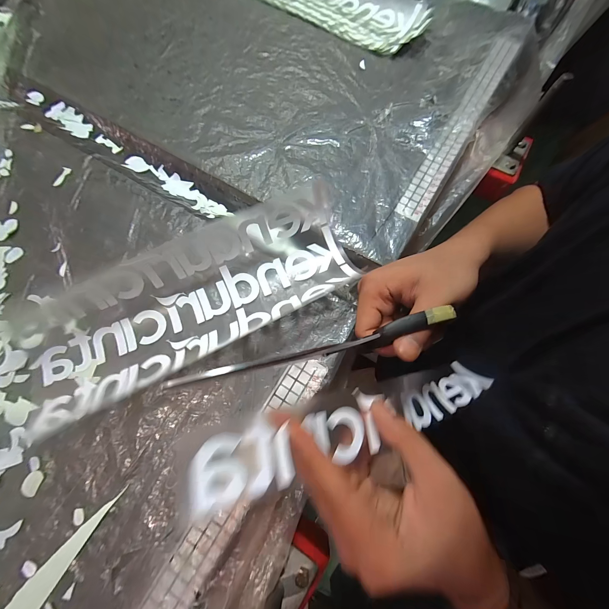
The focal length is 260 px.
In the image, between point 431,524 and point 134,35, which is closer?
point 431,524

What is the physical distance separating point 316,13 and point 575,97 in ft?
4.644

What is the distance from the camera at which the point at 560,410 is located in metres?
0.189

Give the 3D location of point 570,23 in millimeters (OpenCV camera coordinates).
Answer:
(396, -419, 394)

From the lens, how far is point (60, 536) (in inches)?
7.79

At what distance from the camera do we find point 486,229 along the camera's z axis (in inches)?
10.10

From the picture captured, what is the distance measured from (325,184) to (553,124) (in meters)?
1.547

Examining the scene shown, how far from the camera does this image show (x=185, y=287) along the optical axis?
0.250 meters

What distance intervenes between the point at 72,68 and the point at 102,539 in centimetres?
53.6

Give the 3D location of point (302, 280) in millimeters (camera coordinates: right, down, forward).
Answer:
(-2, -23, 256)

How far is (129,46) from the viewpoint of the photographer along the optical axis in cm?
36.7

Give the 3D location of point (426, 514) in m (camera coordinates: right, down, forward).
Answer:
(0.075, 0.128, 0.161)

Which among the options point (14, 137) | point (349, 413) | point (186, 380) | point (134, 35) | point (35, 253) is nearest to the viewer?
point (186, 380)

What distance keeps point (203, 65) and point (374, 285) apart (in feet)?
1.247

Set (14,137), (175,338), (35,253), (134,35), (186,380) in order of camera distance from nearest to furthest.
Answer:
1. (186,380)
2. (175,338)
3. (35,253)
4. (14,137)
5. (134,35)

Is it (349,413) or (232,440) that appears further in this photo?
(349,413)

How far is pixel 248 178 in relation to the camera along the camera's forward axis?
29.5cm

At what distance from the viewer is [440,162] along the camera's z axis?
0.978 feet

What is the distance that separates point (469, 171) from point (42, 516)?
0.517 meters

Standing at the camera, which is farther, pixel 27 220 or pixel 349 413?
pixel 27 220

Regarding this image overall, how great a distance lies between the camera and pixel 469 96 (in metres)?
0.326

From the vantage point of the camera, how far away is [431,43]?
1.162 ft

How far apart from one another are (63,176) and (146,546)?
0.370 metres
